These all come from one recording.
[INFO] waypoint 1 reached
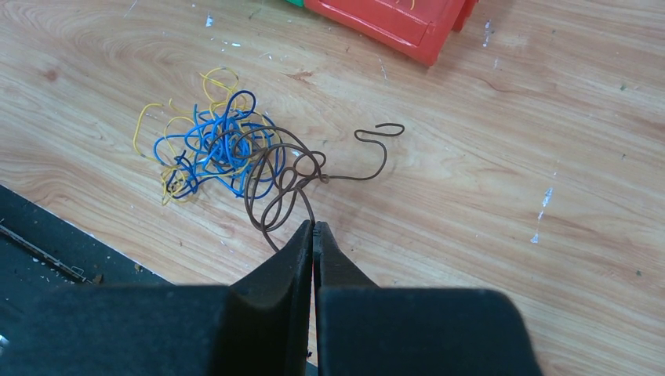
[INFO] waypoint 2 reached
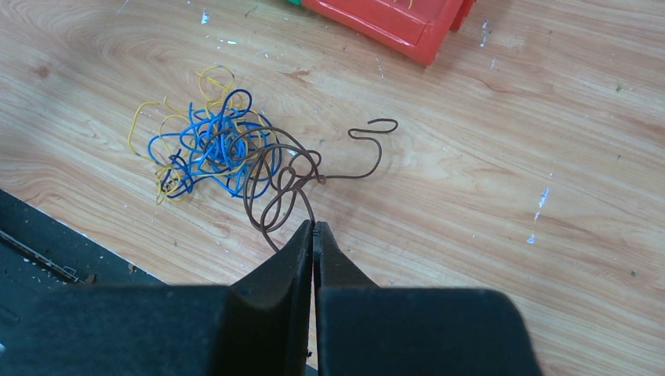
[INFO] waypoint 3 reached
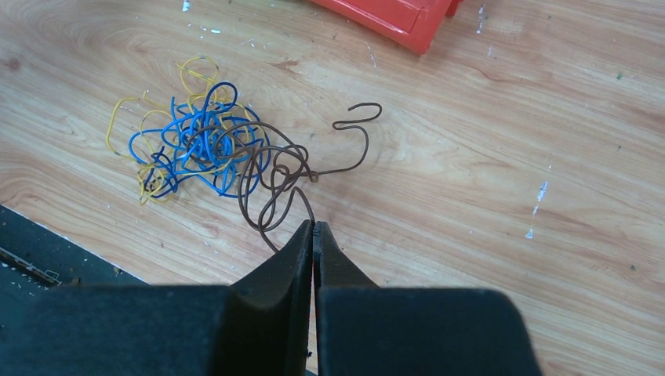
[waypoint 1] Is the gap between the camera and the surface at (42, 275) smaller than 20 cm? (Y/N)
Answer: N
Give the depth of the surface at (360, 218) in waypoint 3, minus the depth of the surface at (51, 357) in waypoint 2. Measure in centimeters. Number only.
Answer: 21.6
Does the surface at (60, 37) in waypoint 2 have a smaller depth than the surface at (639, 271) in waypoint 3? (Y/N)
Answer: N
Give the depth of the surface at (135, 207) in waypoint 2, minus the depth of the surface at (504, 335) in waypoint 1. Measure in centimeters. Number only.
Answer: 25.3
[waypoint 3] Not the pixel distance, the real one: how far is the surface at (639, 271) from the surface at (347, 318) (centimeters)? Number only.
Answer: 27.5
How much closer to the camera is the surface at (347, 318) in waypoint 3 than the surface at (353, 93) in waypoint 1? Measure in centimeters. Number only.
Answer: 25.1
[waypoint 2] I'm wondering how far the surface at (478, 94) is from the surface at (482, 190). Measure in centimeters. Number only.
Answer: 7.8
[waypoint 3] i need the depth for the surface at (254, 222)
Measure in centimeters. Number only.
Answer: 25.5
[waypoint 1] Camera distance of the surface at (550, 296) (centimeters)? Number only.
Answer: 22.6
